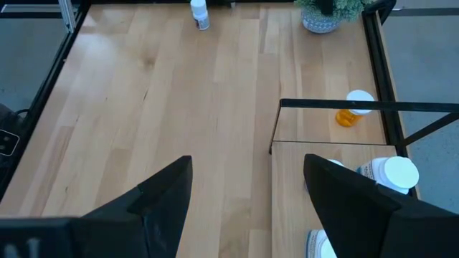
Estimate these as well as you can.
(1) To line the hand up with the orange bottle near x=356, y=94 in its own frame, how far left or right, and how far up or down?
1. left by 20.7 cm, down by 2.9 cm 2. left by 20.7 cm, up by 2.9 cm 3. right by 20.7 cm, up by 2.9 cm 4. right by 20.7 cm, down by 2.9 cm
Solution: 4
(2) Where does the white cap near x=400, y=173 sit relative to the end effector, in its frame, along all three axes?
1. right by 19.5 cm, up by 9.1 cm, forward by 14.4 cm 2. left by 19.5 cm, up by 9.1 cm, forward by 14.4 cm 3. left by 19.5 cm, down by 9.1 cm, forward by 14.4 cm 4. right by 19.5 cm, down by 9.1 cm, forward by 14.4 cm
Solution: 4
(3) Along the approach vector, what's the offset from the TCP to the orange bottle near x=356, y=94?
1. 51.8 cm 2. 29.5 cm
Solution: 2
